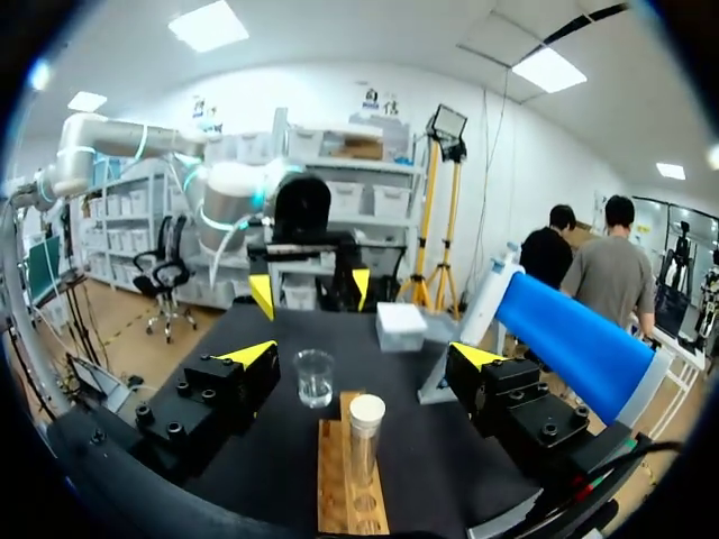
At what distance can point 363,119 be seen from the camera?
201.6 centimetres

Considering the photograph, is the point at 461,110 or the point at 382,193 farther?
the point at 461,110

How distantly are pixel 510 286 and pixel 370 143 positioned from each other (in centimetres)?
194.2

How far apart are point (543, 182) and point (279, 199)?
324.6 centimetres

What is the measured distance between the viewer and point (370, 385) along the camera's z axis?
413 mm

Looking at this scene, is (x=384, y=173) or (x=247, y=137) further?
(x=384, y=173)

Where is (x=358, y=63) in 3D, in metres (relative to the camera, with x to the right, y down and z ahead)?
(-0.055, -2.088, 1.826)

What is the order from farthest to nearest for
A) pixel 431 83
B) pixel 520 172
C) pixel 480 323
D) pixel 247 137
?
pixel 520 172 → pixel 431 83 → pixel 247 137 → pixel 480 323

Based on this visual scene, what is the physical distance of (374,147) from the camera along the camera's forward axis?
1.856m

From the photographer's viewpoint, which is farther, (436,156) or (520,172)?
(520,172)

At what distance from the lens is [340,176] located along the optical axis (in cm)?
207.5

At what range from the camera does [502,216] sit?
234.3cm

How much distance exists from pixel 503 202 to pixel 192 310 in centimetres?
351.1

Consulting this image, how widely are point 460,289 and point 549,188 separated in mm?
1861

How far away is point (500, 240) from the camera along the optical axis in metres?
2.412

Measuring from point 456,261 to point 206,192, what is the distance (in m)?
2.454

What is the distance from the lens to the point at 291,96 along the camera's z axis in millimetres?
1896

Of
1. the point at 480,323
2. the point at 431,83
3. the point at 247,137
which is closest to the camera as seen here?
the point at 480,323

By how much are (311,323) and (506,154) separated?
107.69 inches

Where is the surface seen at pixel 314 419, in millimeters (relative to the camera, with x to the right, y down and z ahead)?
(-81, 253, 318)

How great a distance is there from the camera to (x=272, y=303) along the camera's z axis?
0.202 metres

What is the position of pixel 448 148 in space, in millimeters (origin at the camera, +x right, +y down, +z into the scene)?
(734, -994, 1798)

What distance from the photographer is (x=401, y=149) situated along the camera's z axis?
2113 mm
